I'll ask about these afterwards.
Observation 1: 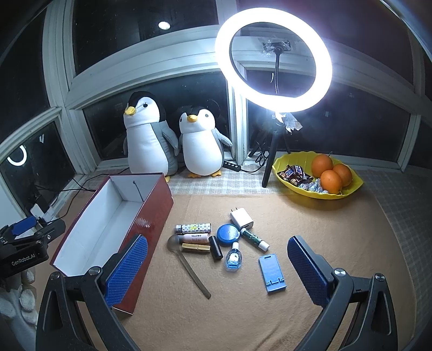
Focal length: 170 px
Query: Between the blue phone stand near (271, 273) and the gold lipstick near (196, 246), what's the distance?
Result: About 0.158 m, straight-line.
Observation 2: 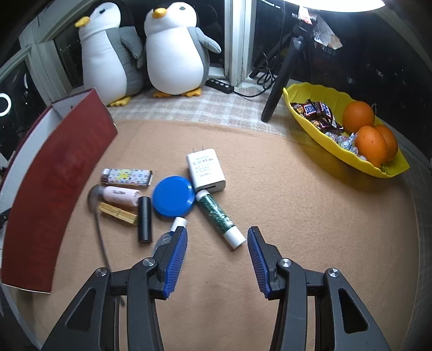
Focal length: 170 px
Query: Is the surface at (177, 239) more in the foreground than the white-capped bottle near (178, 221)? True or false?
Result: True.
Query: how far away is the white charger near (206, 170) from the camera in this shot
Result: Close to 0.181 m.
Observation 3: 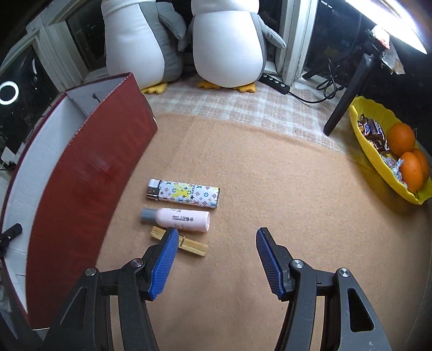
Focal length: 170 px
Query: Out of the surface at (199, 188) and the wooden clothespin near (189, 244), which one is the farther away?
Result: The surface at (199, 188) is further away.
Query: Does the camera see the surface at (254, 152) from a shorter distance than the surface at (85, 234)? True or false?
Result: False.
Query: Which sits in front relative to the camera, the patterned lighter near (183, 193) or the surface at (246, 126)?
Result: The closer one is the patterned lighter near (183, 193).
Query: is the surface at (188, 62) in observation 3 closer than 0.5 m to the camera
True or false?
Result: True.
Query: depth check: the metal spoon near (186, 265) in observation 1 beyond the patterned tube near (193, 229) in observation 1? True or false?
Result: False.
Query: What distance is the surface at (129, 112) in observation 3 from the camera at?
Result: Estimated at 0.154 m.
